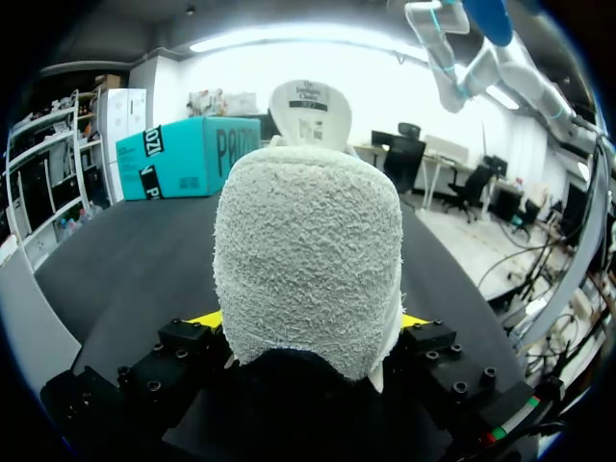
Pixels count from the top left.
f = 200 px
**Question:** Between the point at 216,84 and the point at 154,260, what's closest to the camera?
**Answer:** The point at 154,260 is nearer.

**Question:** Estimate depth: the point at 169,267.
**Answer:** Around 173 mm.

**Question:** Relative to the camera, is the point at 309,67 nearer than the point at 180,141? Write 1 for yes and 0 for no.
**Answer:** 0

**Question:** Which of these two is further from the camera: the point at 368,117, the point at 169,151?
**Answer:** It would be the point at 368,117.

